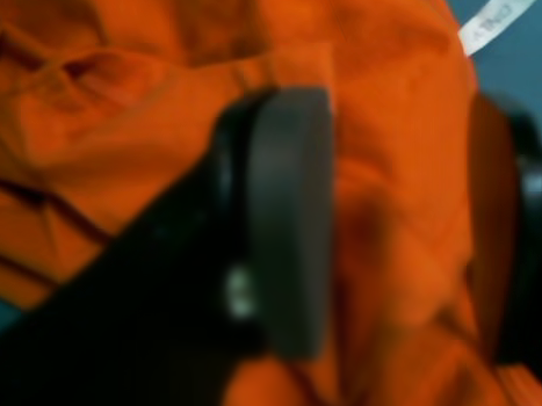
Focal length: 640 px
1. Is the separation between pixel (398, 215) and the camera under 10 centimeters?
Nope.
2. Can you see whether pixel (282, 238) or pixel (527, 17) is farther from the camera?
Pixel (527, 17).
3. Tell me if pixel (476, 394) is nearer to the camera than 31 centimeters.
Yep.
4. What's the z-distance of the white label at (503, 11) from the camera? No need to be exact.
19 centimeters.
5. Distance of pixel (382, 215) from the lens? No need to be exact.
17 centimeters.
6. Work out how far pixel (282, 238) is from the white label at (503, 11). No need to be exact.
14 centimeters.
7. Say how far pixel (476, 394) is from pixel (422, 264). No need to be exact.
4 centimeters.
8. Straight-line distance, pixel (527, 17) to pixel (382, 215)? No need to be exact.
8 centimeters.
